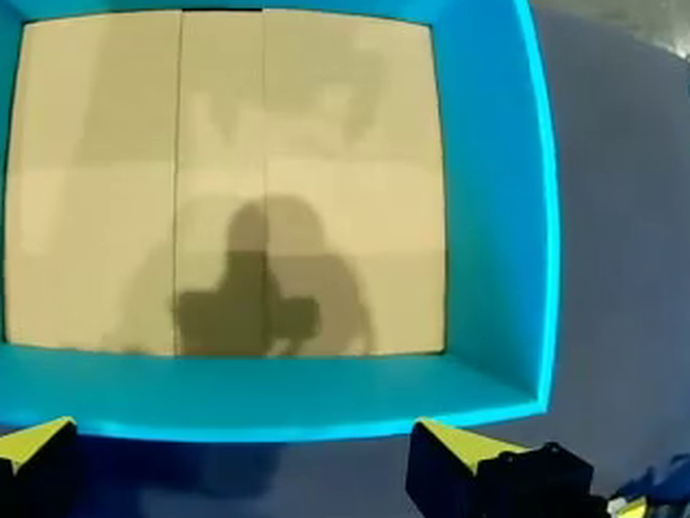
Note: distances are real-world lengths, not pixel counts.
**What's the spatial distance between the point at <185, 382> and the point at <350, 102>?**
0.239 metres

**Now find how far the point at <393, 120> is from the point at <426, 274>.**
0.124 metres

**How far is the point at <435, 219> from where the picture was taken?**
0.365 metres

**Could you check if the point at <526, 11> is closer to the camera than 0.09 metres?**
no

